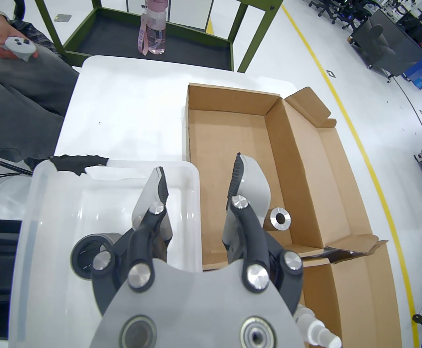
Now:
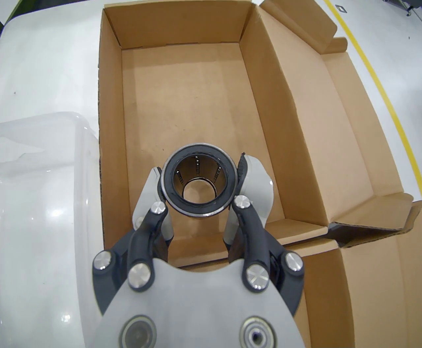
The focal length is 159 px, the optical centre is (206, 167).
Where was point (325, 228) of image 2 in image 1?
[321, 249]
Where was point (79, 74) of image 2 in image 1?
[154, 121]
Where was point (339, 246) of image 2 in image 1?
[330, 262]
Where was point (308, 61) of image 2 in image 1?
[310, 136]
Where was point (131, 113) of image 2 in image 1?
[192, 156]
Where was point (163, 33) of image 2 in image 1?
[218, 104]
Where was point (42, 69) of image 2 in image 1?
[124, 109]
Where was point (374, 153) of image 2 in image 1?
[351, 203]
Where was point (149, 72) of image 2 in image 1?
[205, 128]
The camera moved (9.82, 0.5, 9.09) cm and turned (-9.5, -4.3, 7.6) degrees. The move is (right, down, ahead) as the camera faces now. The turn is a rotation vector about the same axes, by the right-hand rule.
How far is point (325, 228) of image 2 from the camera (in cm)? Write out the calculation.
Match in image 1: (321, 249)
Lens distortion: too large to triangulate
Depth: about 14.7 cm
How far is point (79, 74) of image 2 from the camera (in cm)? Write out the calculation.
Match in image 1: (154, 121)
Lens distortion: too large to triangulate
Depth: about 24.0 cm
